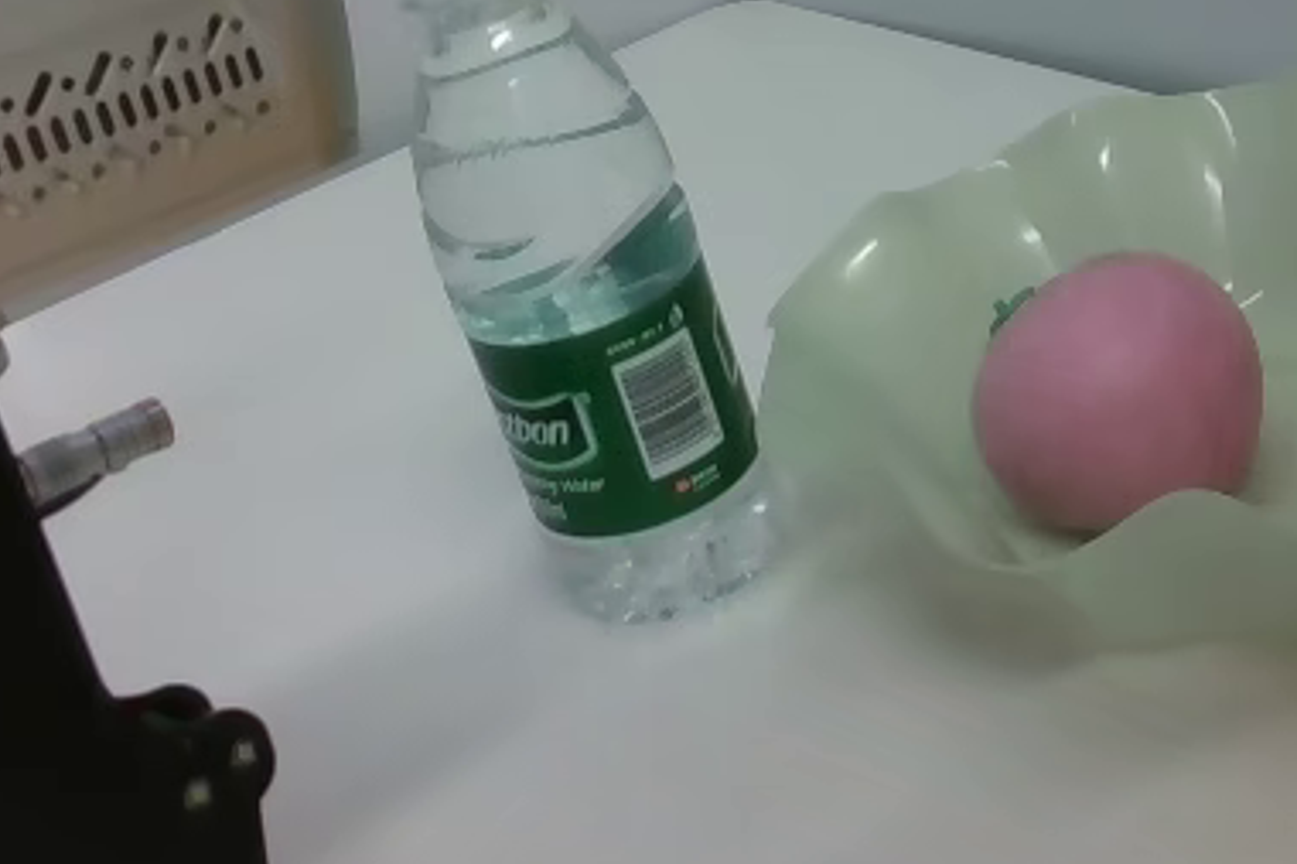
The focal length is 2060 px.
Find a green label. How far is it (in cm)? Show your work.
Pixel: (626, 414)
Opposite edges: (513, 453), (738, 373)
Size in pixels = sqrt((738 - 513)^2 + (453 - 373)^2) = 239 px
True size ≈ 5.6 cm
Depth = focal length * true size / size in pixels = 2060 * 5.6 / 239 = 48.3 cm
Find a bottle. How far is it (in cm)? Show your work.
Pixel: (551, 199)
Opposite edges: (447, 296), (688, 208)
Size in pixels = sqrt((688 - 447)^2 + (296 - 208)^2) = 257 px
True size ≈ 5.8 cm
Depth = focal length * true size / size in pixels = 2060 * 5.8 / 257 = 46.5 cm
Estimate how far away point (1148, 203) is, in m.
0.555
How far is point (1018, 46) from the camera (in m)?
0.782
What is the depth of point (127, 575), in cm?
59.6
